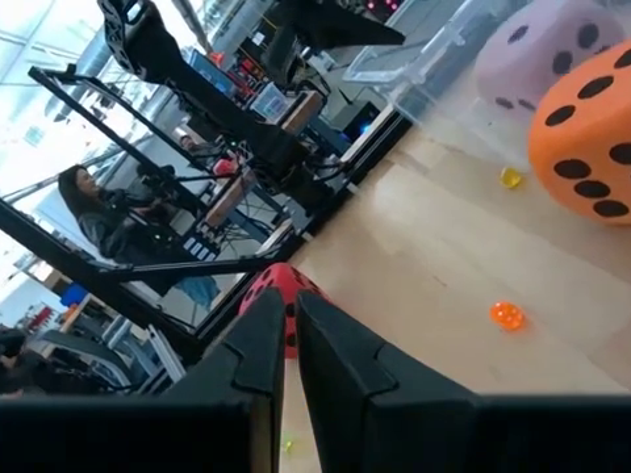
Measured left/right from the fingertips, the orange bead @ (508,314) sits 159 mm right.
Getting the fingertips onto the die @ (601,130) requires moving 172 mm right, 29 mm up and 132 mm forward.
Aligning the fingers with the orange bead @ (508,314), as seen in the wrist camera, takes a vertical move of 93 mm down.
